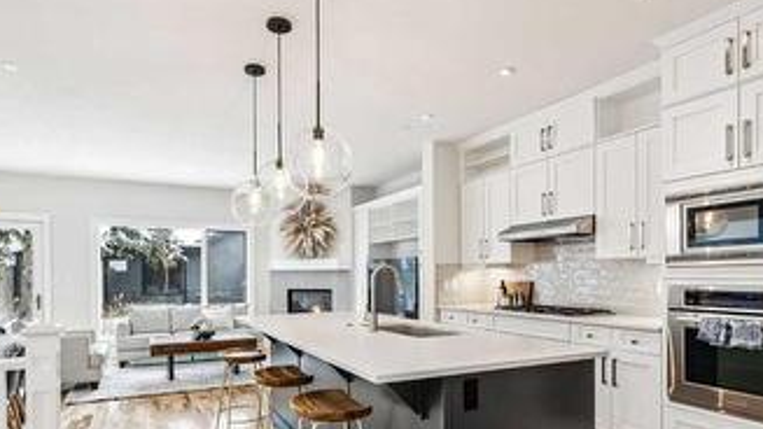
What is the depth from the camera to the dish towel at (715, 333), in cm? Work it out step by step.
Opposite edges: (696, 328), (730, 328)
Real span across the view ≈ 18.1 cm
Span in the image = 730 − 696 = 34 px
Focal length ≈ 490 px
Distance from the camera = focal length × real span / span in the image = 490 × 18.1 / 34 = 260.9 cm
